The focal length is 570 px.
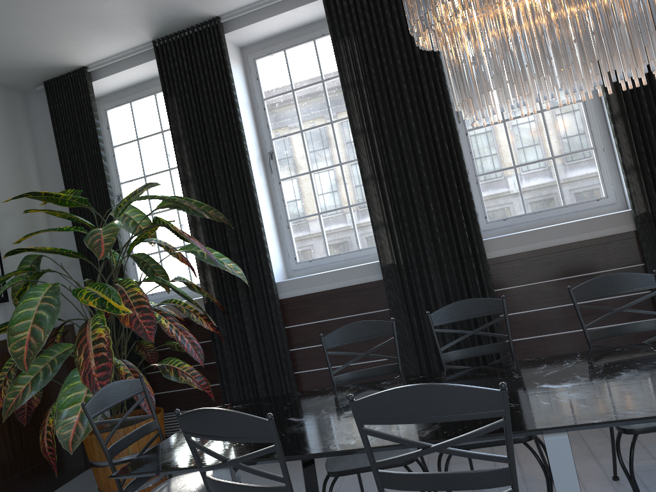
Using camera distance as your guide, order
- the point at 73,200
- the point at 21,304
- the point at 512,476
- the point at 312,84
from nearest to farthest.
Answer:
the point at 512,476 < the point at 21,304 < the point at 73,200 < the point at 312,84

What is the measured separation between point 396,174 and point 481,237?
715 millimetres

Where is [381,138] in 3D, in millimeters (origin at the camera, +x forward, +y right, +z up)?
(3985, 376, 598)

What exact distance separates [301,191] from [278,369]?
1.42m

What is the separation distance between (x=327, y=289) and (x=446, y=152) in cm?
131

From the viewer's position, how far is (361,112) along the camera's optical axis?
13.2 feet

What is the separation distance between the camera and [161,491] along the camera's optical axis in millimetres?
2484

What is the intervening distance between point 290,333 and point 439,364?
113 cm

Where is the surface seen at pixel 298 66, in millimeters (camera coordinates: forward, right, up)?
(4652, -239, 1286)

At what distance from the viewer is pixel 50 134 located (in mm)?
4991

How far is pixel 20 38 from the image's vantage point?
4076 millimetres

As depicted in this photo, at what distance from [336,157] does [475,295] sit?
5.12 feet

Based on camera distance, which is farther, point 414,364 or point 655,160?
point 414,364

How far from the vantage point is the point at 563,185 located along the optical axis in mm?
4034

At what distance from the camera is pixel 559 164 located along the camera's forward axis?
4.04 m

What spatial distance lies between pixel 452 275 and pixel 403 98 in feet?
4.18

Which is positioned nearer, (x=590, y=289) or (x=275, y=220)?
(x=590, y=289)

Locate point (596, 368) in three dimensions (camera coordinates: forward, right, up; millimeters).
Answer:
(2126, 1006, -545)

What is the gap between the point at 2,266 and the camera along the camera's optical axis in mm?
4347

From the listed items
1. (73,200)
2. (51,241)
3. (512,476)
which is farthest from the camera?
(51,241)

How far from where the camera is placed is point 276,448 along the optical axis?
1.56 m

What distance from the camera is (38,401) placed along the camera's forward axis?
4136mm
